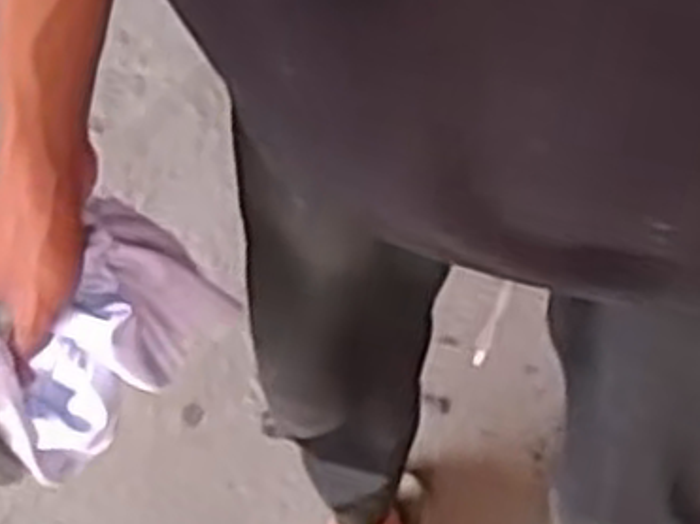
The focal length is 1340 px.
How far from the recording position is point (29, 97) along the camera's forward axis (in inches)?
23.06

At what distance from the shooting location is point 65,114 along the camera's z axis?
605 mm

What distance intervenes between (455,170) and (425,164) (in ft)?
0.04

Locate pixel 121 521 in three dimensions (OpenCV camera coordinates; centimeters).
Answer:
(-23.7, 26.9, 140.0)

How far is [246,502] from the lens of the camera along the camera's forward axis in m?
1.43

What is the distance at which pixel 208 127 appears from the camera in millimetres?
1709

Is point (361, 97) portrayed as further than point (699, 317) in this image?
No

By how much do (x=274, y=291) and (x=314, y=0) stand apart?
0.41 meters

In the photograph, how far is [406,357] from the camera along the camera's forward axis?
0.99m

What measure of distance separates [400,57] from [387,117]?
0.144 ft

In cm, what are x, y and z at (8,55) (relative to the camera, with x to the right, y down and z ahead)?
(-14.6, -8.9, 56.8)

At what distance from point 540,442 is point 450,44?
1090 mm

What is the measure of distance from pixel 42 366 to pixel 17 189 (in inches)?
4.26

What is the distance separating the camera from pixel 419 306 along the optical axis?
96.3 centimetres

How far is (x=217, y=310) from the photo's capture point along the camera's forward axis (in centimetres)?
80.0

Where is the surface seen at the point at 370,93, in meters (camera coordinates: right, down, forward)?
(0.007, -0.058, 0.462)

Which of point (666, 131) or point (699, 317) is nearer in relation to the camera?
point (666, 131)

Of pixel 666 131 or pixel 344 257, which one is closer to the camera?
pixel 666 131

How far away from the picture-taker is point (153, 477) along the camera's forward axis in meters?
1.42

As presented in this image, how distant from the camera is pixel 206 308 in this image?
2.596ft

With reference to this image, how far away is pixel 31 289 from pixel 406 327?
0.38m
